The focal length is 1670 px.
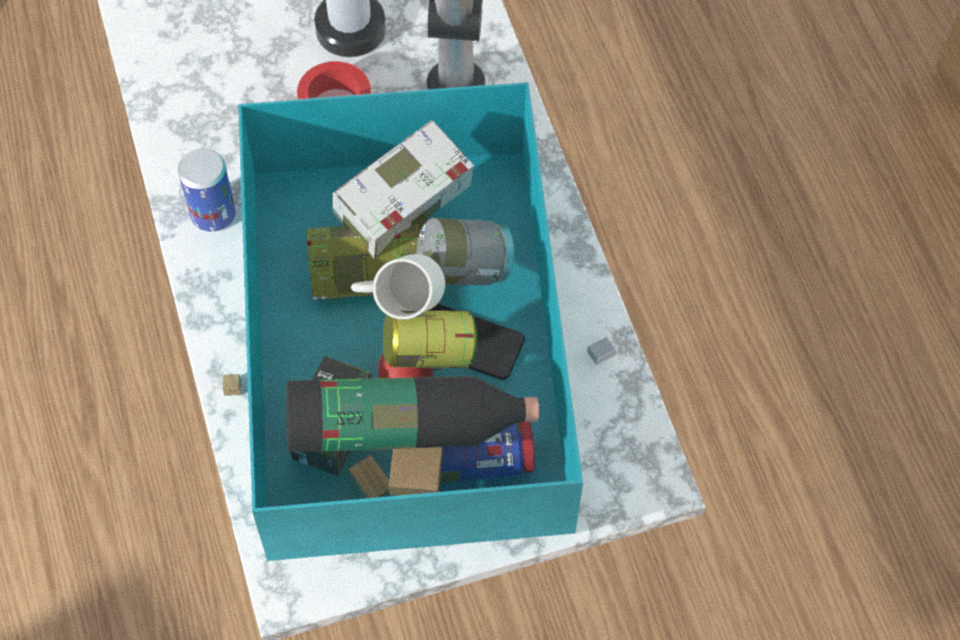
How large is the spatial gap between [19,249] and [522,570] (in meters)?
1.18

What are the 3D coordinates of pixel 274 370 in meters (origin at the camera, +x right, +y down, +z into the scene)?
(-0.280, 0.069, 2.273)

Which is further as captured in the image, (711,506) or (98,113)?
(98,113)

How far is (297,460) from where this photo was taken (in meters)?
2.21

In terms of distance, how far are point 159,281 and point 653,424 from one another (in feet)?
4.34

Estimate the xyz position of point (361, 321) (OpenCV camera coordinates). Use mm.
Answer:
(-164, 2, 2310)

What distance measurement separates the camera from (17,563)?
9.691ft

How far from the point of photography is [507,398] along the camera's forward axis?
207.2 cm

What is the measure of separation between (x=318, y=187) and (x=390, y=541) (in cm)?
56.8

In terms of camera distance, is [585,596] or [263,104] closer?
[263,104]

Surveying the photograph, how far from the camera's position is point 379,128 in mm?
2356

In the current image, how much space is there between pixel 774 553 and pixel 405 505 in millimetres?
1143

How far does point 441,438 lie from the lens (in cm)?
204.4

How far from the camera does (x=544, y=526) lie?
2132mm

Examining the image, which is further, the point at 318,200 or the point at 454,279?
the point at 318,200

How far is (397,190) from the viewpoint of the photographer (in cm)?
224.4

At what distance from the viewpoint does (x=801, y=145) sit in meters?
3.39
